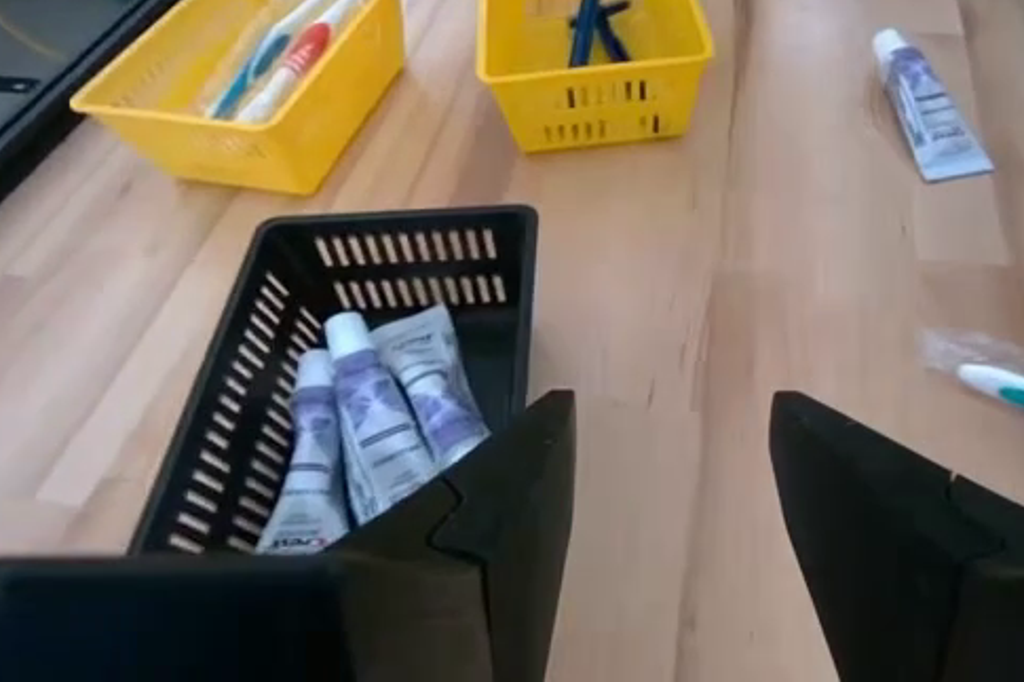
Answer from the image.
> Would you mind estimating how wide the white tube is (mm)? Digits only.
31
> What is the depth value of the black bin (mm)? Digits only.
250
> Straight-line distance, the black bin at (x=252, y=379) to the white tube at (x=923, y=110) (mm)? Digits only.
339
